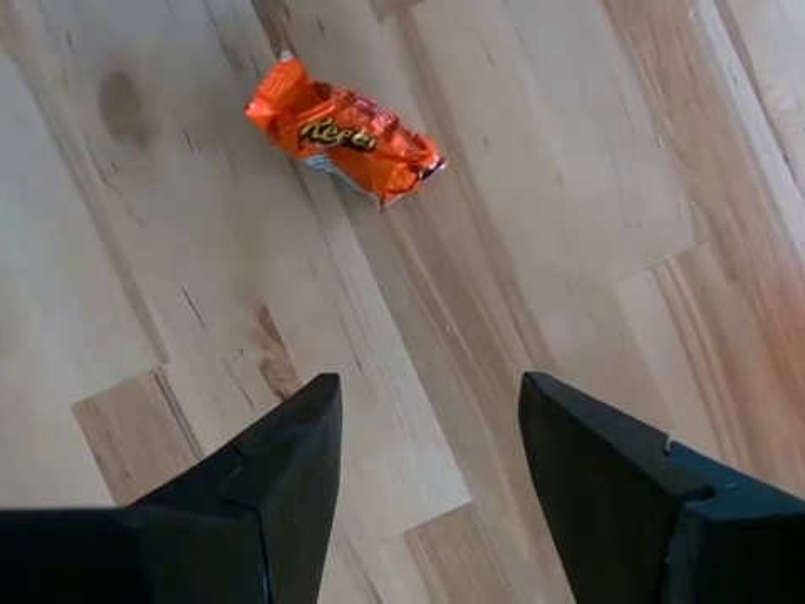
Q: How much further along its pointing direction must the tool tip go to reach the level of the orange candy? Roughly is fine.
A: Estimated 12 centimetres.
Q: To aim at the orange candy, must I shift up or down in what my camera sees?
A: Go up to aim at the orange candy.
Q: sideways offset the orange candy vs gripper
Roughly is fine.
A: 3 centimetres to the left or so.
